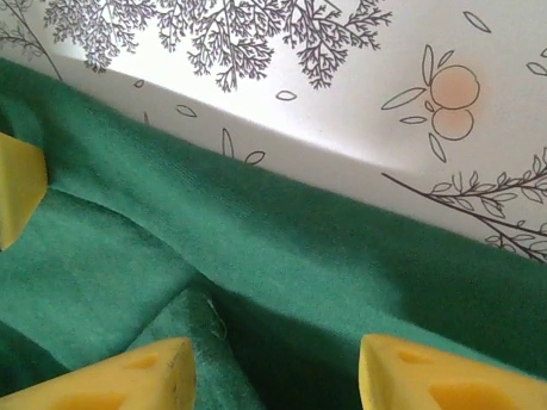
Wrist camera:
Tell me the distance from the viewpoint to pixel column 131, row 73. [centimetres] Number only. 14.1
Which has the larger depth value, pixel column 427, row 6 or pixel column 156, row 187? pixel column 156, row 187
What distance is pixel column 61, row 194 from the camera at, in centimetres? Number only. 16.3
